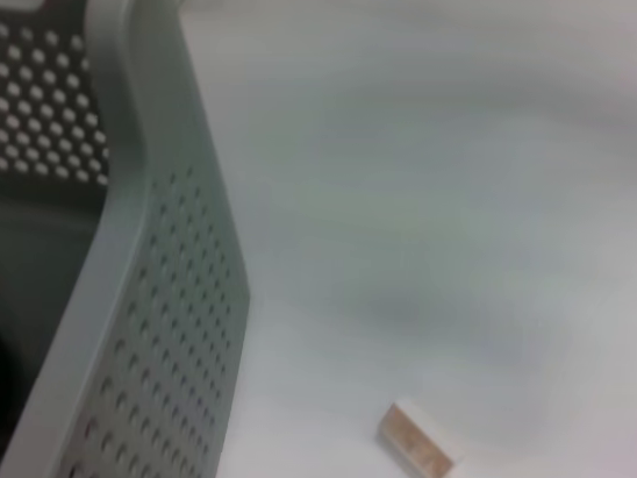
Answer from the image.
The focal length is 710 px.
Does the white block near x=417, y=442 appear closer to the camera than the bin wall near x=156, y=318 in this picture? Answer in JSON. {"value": false}
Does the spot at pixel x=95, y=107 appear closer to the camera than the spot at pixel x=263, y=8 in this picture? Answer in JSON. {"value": true}
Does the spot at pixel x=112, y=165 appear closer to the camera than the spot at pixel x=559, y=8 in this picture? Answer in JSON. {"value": true}
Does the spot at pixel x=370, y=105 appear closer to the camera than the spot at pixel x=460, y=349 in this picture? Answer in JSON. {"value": false}
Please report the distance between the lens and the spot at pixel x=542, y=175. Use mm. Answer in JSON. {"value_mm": 344}
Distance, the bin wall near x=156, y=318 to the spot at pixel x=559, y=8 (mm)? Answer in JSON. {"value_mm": 317}
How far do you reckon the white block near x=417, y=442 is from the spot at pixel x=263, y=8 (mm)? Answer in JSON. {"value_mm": 274}
